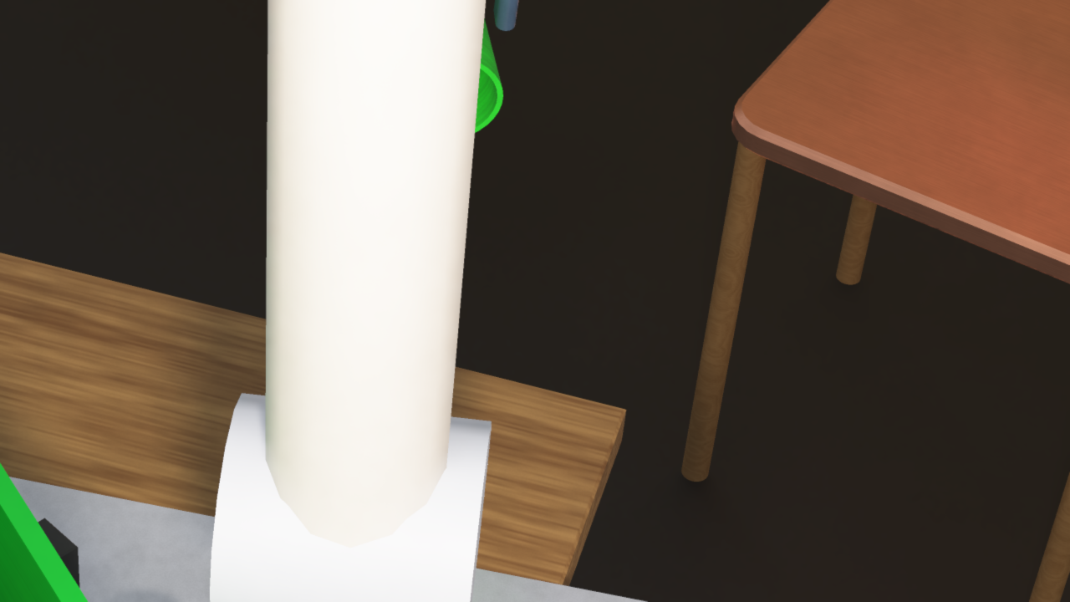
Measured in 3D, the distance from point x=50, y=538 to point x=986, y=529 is 1.47 m.
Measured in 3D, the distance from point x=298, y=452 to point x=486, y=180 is 1.87 m.
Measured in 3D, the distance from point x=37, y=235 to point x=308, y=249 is 1.86 m.
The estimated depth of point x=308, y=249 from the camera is 1.03 m.
